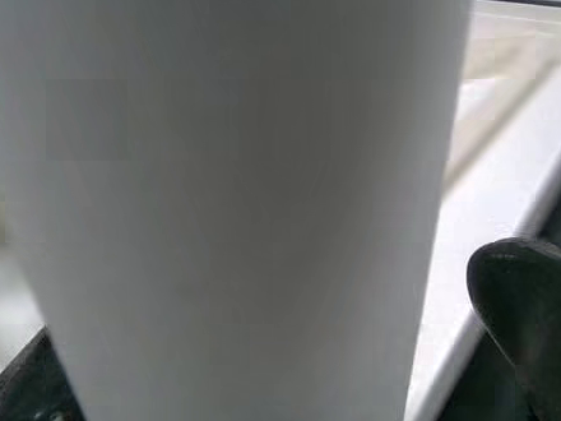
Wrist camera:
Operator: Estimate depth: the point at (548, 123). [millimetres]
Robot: 322 millimetres
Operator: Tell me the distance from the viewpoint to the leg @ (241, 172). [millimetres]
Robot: 51 millimetres
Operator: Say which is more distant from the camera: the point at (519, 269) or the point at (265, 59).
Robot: The point at (519, 269)
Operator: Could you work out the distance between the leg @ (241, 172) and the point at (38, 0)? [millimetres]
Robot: 23 millimetres
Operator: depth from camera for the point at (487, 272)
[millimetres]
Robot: 90 millimetres
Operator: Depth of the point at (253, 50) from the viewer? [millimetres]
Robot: 47 millimetres
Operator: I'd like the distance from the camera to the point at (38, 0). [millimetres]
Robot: 45 millimetres
